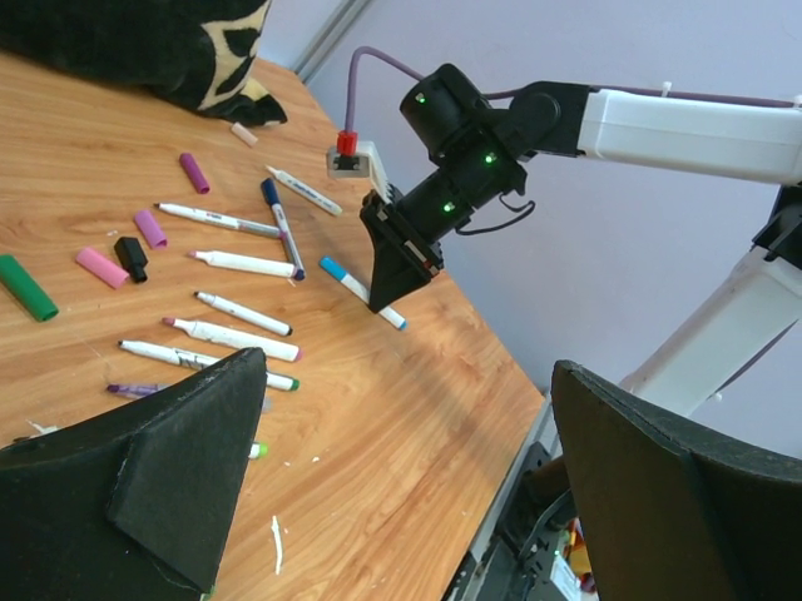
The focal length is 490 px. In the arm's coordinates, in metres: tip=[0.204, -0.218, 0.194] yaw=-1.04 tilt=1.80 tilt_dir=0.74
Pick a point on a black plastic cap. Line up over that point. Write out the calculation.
Black plastic cap: at (129, 251)
Going straight down, the gripper lands at: (132, 593)
Error right in the image ~ -0.108 m
Error up in the image ~ 0.181 m
Image right, in the arm's axes = (cos(yaw), sin(yaw)) = (cos(-1.04), sin(-1.04)) = (0.506, -0.862)
Image up, in the arm's axes = (-sin(yaw), cos(yaw)) = (0.862, 0.506)
Move = error right * image right + error up * image up = -0.108 * (0.506, -0.862) + 0.181 * (0.862, 0.506) = (0.101, 0.185) m
Target = tip + move = (0.204, -0.218) + (0.101, 0.185) = (0.305, -0.033) m
Distance to move = sqrt(0.101**2 + 0.185**2) = 0.211 m
Lined up already (within 0.02 m)? 0.211 >= 0.02, so no
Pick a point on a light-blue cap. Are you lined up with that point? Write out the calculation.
Light-blue cap: at (335, 269)
Going straight down, the gripper lands at: (132, 593)
Error right in the image ~ 0.041 m
Error up in the image ~ 0.347 m
Image right, in the arm's axes = (cos(yaw), sin(yaw)) = (cos(-1.04), sin(-1.04)) = (0.506, -0.862)
Image up, in the arm's axes = (-sin(yaw), cos(yaw)) = (0.862, 0.506)
Move = error right * image right + error up * image up = 0.041 * (0.506, -0.862) + 0.347 * (0.862, 0.506) = (0.320, 0.140) m
Target = tip + move = (0.204, -0.218) + (0.320, 0.140) = (0.524, -0.078) m
Distance to move = sqrt(0.320**2 + 0.140**2) = 0.349 m
Lined up (within 0.02 m)? 0.349 >= 0.02, so no
